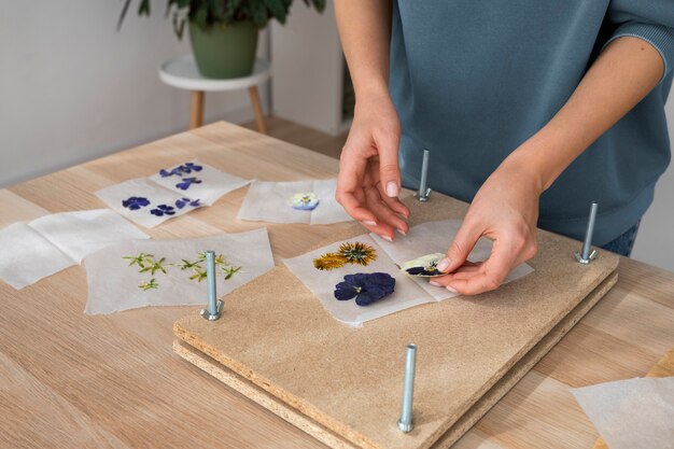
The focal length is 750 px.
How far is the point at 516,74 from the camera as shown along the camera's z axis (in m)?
1.15

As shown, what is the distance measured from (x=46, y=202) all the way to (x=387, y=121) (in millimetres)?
576

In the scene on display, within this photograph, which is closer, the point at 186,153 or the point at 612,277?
the point at 612,277

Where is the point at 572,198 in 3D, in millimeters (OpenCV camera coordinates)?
(378, -42, 1209)

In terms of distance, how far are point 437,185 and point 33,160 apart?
218 centimetres

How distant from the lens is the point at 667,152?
1.23m

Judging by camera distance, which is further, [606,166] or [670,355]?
[606,166]

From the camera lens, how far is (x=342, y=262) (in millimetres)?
997

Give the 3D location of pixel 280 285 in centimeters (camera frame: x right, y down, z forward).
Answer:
(-7, 8, 93)

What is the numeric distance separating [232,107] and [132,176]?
2.48 m

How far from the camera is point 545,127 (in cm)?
96

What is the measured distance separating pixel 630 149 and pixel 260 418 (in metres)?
0.76

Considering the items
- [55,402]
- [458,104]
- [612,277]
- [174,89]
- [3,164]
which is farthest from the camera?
[174,89]

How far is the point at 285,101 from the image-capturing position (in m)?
3.82

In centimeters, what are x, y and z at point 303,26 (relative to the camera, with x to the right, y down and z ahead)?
(-16, -94, 355)

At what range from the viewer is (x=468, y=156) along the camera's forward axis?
1242 mm

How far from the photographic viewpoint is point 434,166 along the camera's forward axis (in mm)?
1267

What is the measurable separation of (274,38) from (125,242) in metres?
2.77

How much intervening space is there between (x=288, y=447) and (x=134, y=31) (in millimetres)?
2717

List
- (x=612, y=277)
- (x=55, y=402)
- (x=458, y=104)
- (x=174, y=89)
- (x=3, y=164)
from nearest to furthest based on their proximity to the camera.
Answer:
(x=55, y=402)
(x=612, y=277)
(x=458, y=104)
(x=3, y=164)
(x=174, y=89)

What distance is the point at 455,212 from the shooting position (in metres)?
1.13

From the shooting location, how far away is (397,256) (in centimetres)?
101

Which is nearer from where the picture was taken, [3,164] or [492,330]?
[492,330]
